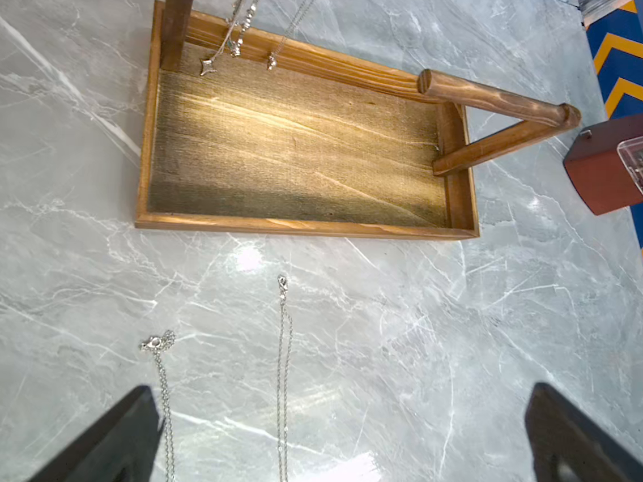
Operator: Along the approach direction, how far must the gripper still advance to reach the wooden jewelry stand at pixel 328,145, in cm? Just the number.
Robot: 26.9
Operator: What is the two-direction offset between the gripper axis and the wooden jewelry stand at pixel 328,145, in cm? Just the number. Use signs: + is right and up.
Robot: (-1.5, -3.6)
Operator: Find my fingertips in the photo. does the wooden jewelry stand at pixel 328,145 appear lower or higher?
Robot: higher
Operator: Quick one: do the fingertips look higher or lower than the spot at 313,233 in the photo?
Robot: lower
